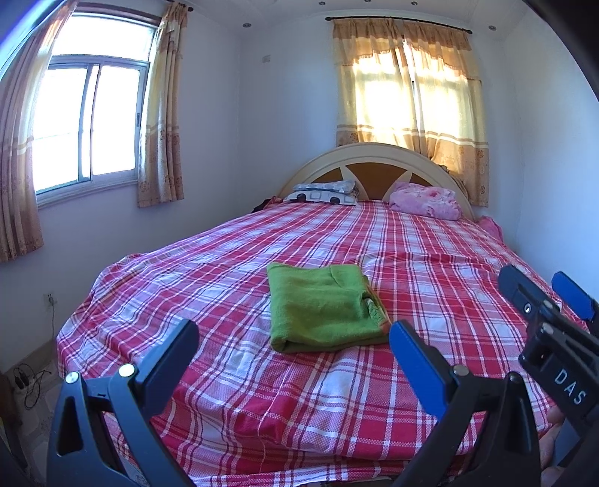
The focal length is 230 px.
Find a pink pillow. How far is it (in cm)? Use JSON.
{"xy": [425, 200], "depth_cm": 143.1}
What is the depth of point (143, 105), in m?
1.159
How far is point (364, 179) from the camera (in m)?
1.920
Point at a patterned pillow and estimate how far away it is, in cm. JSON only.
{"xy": [323, 195], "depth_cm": 178.5}
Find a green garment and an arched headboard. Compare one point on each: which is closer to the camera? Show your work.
Green garment: pixel (323, 305), depth ≈ 38.9 cm
Arched headboard: pixel (374, 157), depth ≈ 181.6 cm
Comparison: 38.9 < 181.6
Closer: green garment
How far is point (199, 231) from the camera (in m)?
1.900
